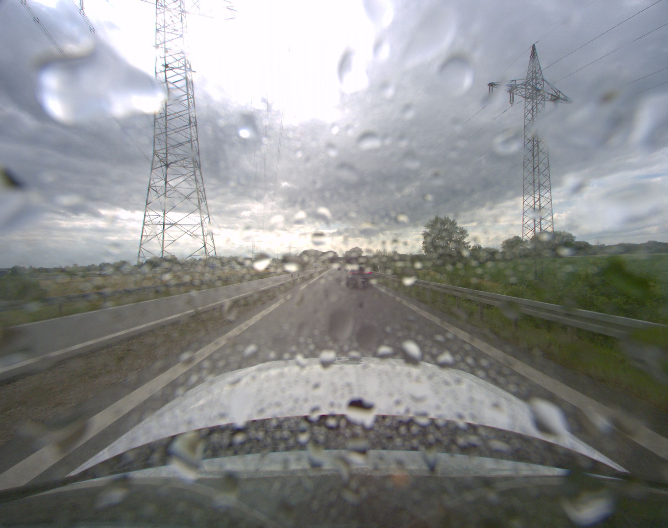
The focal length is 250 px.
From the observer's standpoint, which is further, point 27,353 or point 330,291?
point 330,291

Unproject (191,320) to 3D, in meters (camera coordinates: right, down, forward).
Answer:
(-4.52, 1.75, 7.69)

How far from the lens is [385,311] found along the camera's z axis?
7.97 metres

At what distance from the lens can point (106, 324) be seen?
757cm

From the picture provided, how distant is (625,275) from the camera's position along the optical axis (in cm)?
614

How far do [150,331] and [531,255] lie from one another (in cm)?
3801

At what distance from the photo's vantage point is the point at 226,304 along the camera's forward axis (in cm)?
1056

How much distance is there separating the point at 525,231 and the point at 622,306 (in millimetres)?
31052

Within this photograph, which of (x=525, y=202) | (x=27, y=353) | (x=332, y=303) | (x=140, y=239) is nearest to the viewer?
(x=27, y=353)

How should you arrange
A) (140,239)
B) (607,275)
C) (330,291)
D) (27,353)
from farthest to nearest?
(140,239)
(330,291)
(607,275)
(27,353)

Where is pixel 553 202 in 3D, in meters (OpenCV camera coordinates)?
(26.19, -7.19, 30.51)

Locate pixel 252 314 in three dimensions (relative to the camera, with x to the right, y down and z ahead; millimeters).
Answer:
(-2661, 1596, 7706)

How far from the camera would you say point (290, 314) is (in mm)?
7798

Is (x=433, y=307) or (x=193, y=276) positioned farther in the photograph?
(x=193, y=276)

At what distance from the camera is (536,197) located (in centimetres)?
3228

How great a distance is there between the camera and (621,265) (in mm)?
6223

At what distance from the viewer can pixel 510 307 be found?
5.51 m

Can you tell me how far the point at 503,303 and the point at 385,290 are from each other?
878 cm

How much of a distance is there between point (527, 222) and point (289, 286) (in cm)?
3118

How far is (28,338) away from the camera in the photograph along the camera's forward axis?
248 inches

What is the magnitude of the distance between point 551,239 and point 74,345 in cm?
4092

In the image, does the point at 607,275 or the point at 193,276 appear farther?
the point at 193,276

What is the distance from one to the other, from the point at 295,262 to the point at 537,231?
3159 cm
